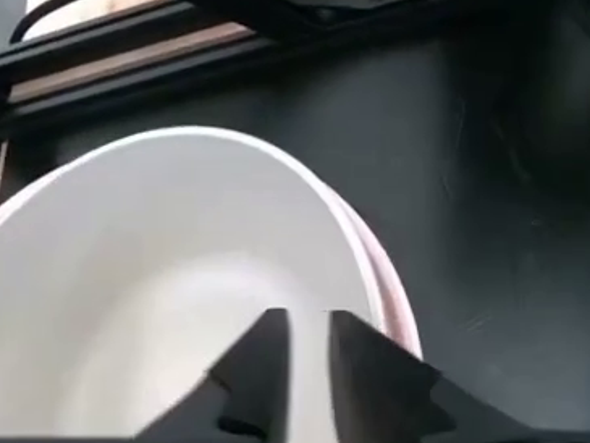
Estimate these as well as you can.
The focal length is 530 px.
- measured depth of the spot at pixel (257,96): 35.6cm
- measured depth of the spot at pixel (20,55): 34.0cm
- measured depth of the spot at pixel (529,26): 34.9cm
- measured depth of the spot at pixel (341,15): 31.6cm
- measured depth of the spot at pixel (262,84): 36.0cm
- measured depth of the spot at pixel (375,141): 32.9cm
